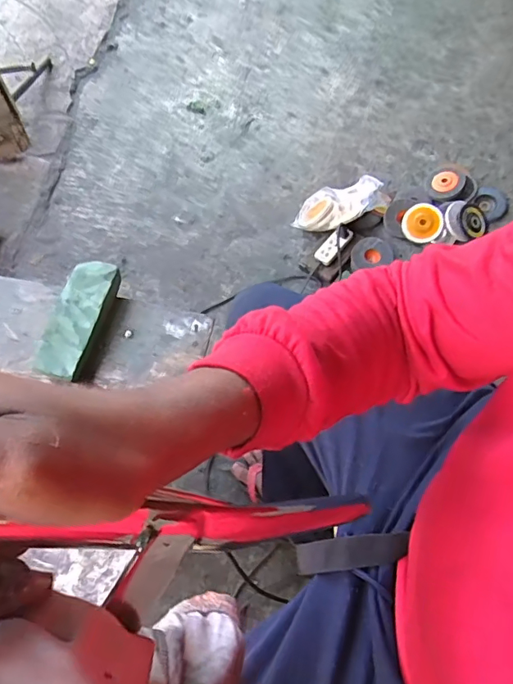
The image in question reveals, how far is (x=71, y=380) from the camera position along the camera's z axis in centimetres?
68.5

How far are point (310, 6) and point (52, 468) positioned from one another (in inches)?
72.06

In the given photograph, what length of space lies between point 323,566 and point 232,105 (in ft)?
4.39

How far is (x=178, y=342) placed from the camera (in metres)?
0.72

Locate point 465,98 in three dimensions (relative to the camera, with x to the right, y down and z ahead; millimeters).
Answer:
(579, -669, 1365)

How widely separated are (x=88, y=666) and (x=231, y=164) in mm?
1350

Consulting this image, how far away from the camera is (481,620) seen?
0.26 m

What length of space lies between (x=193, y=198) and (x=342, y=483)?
1.01 m

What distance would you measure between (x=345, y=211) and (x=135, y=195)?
56.8cm

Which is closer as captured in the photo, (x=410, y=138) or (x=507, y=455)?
(x=507, y=455)

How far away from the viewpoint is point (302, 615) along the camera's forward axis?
0.46 metres

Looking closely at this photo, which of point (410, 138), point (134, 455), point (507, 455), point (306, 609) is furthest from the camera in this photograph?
point (410, 138)

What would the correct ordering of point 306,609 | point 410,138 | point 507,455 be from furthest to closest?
point 410,138 → point 306,609 → point 507,455

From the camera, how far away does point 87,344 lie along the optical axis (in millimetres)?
696

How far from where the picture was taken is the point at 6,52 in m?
1.64

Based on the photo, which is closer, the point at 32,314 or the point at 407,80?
the point at 32,314

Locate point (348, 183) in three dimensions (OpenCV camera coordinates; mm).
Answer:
(242, -406, 1287)

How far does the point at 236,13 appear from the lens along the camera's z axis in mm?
1619

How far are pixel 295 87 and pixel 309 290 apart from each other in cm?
65.7

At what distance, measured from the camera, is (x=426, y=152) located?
4.361 feet

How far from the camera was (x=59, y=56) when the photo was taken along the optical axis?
5.239 feet

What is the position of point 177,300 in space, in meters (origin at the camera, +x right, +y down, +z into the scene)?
(-0.191, -0.099, 1.229)

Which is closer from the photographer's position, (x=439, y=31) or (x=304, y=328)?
(x=304, y=328)
